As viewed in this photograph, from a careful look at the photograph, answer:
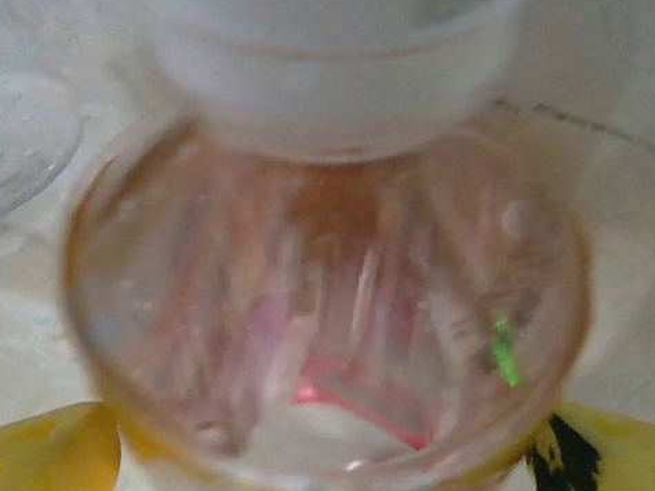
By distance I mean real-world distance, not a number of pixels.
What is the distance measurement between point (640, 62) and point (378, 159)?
0.044 m

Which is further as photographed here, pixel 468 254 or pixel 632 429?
pixel 468 254

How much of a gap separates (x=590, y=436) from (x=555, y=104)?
4.7 cm

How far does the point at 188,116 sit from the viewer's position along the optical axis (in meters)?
0.115

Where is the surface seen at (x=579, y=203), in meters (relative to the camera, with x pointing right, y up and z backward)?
(0.041, 0.007, -0.089)

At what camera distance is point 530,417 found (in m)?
0.094

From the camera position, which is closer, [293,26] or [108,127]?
[293,26]

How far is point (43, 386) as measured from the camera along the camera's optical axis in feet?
0.656

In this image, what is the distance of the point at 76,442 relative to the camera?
78 millimetres

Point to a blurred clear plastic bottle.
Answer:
[320, 305]

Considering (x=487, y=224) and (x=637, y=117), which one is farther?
(x=487, y=224)

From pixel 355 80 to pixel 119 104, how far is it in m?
0.064

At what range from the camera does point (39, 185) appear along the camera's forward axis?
178mm

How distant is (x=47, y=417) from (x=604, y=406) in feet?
0.381

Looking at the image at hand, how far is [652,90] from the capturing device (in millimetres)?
70

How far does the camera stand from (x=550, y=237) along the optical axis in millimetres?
96

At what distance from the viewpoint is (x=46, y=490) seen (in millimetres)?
69

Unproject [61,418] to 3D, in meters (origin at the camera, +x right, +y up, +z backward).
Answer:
(-0.041, -0.027, -0.083)
